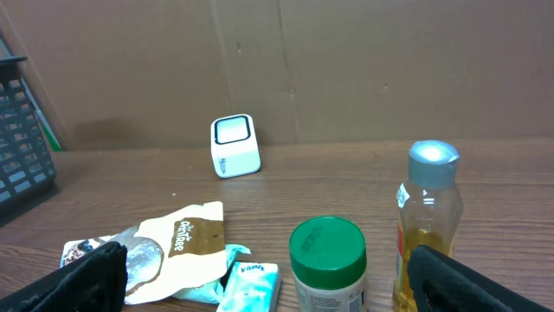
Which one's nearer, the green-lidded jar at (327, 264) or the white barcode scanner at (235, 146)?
green-lidded jar
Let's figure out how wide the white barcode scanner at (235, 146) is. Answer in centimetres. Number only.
9.0
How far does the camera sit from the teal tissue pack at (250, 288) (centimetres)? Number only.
28.0
